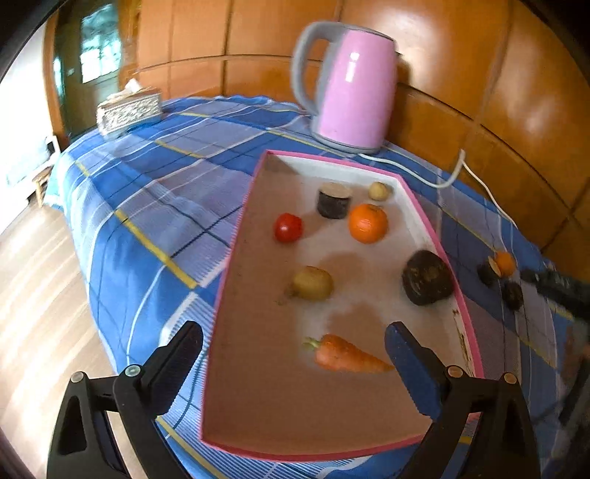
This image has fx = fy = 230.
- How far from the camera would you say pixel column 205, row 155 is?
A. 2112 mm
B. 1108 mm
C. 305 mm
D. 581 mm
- C. 305 mm
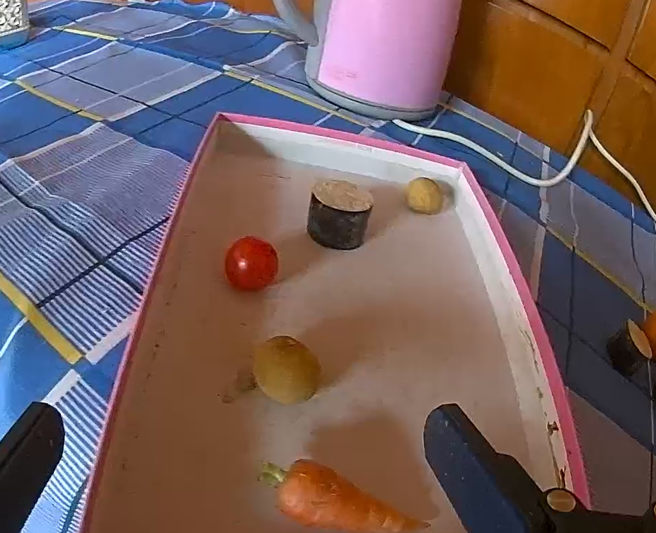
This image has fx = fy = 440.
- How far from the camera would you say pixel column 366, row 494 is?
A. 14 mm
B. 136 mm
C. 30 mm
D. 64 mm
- B. 136 mm
